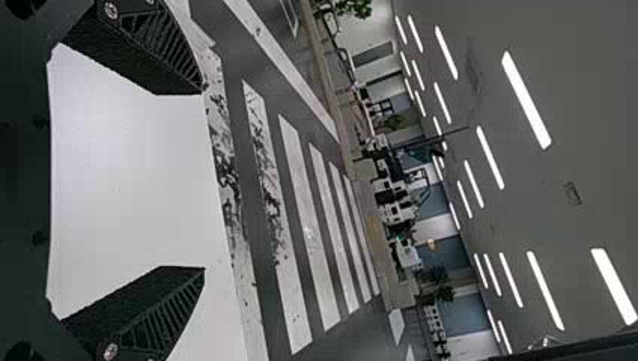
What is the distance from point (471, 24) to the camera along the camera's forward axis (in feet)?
16.637

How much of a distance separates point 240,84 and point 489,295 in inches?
460.56

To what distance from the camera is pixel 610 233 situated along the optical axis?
3.028 meters

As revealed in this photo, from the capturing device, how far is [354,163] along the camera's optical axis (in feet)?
22.728

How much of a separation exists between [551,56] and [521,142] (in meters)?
1.620

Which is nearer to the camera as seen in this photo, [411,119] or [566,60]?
[566,60]

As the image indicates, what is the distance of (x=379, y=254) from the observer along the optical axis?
6956 millimetres

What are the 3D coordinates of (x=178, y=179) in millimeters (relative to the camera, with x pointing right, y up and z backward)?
(-227, -1, -507)

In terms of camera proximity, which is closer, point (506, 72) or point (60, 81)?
point (60, 81)

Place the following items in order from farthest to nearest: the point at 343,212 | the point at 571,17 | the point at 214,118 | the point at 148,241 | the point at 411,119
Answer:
the point at 411,119
the point at 343,212
the point at 571,17
the point at 214,118
the point at 148,241

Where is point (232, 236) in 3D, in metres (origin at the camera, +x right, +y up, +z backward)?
(-0.559, -0.353, -1.990)

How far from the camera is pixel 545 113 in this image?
3534mm

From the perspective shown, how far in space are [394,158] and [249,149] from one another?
309.32 inches

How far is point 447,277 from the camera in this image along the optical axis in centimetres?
1390.6

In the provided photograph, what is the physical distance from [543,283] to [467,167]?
12.528ft

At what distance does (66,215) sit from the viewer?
0.328 meters

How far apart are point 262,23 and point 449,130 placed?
266.25 inches

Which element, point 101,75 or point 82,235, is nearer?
point 82,235

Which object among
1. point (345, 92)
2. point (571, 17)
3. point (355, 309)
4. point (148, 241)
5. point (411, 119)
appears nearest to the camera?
point (148, 241)

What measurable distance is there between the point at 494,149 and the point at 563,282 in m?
2.345

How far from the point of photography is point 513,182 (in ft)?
17.349

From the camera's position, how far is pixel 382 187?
9278 mm

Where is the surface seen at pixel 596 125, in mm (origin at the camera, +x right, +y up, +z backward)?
(2310, 454, -2745)
